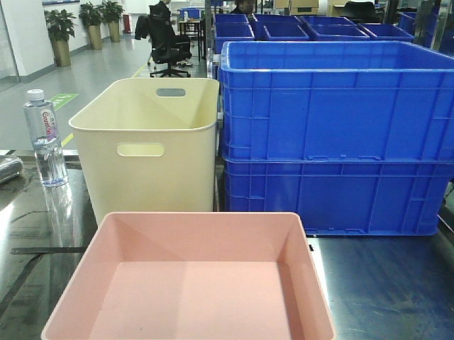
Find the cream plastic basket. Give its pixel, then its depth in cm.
(142, 147), 94.8 cm
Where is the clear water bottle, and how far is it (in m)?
(40, 115), 0.801 m
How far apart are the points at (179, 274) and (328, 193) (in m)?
0.31
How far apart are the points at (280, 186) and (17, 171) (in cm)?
67.3
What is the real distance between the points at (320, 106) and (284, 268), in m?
0.28
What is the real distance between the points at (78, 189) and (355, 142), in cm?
65.1
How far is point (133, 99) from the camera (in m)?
0.90
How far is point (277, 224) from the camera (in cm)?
58.7
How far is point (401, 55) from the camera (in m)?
0.80
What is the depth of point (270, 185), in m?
0.64
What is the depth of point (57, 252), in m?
0.65
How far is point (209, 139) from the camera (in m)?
0.60
